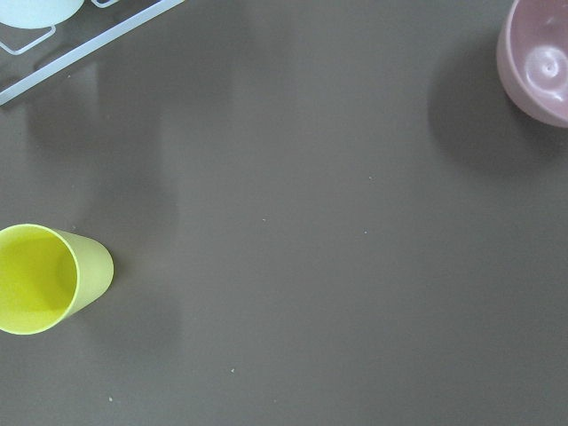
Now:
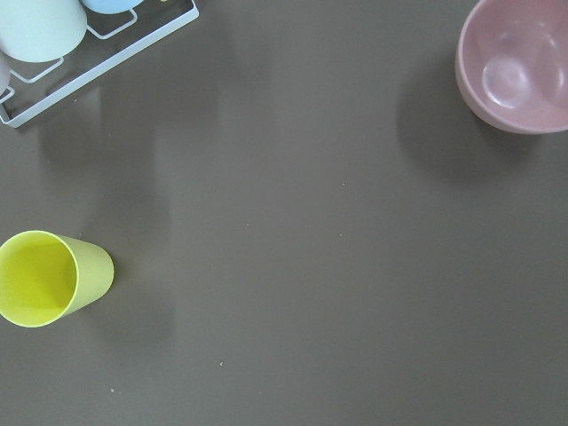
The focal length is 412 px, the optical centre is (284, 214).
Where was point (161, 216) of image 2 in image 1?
[166, 209]
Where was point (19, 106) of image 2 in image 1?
[3, 81]
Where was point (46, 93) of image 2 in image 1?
[35, 67]
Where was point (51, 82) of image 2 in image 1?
[40, 55]
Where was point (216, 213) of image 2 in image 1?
[227, 207]
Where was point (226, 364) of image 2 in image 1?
[238, 370]
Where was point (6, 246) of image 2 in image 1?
out of view
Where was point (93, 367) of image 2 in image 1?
[90, 374]
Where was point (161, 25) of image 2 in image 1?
out of view
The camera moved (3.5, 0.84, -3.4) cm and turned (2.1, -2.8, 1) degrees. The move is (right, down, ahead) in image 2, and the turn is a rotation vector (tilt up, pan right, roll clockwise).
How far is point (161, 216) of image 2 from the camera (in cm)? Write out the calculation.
Match in image 1: (166, 209)
Lens distortion: small
With the camera's turn undone = (166, 209) rotated by (-2.1, 2.8, -1) degrees = (188, 226)
Parallax in x = 188 - 161 = 27 px
Pixels from centre = 188 - 284 = -96 px
Depth = (focal length * move right - pixels from centre * move ahead) / parallax = (412 * 3.5 - (-96) * (-3.4)) / 27 = (1442 - 326.4) / 27 = 1115.6 / 27 = 41.3 cm
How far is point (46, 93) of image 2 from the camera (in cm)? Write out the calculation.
Match in image 1: (35, 67)
Lens distortion: small
With the camera's turn undone = (35, 67) rotated by (-2.1, 2.8, -1) degrees = (62, 92)
Parallax in x = 62 - 46 = 16 px
Pixels from centre = 62 - 284 = -222 px
Depth = (focal length * move right - pixels from centre * move ahead) / parallax = (412 * 3.5 - (-222) * (-3.4)) / 16 = (1442 - 754.8) / 16 = 687.2 / 16 = 43.0 cm
